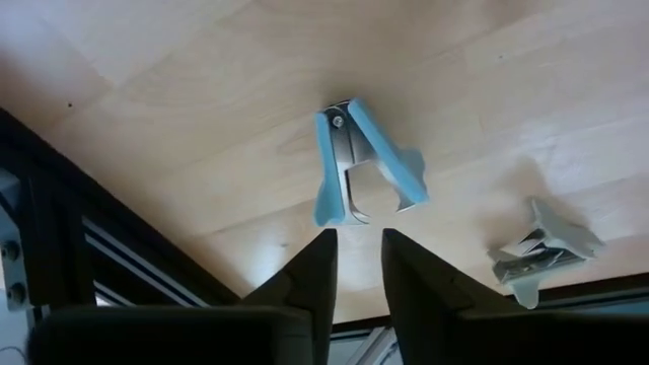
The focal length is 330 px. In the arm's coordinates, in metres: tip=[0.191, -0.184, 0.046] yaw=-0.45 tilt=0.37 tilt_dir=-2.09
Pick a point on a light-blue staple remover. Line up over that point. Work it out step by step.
Light-blue staple remover: pixel (355, 143)
Going straight down, the gripper lands at: (354, 178)
Gap right in the image ≈ -0.001 m
Gap up in the image ≈ 0.015 m
Image right, in the arm's axes = (cos(yaw), sin(yaw)) = (cos(-0.45), sin(-0.45)) = (0.900, -0.435)
Image up, in the arm's axes = (-sin(yaw), cos(yaw)) = (0.435, 0.900)
Move = gap right × image right + gap up × image up = -0.001 × (0.900, -0.435) + 0.015 × (0.435, 0.900) = (0.006, 0.014) m
New position = tip + move = (0.191, -0.184) + (0.006, 0.014) = (0.197, -0.170) m
Length of the move = √(0.006² + 0.014²) = 0.015 m
Lined up before the move (within 0.02 m)? 0.015 < 0.02, so yes
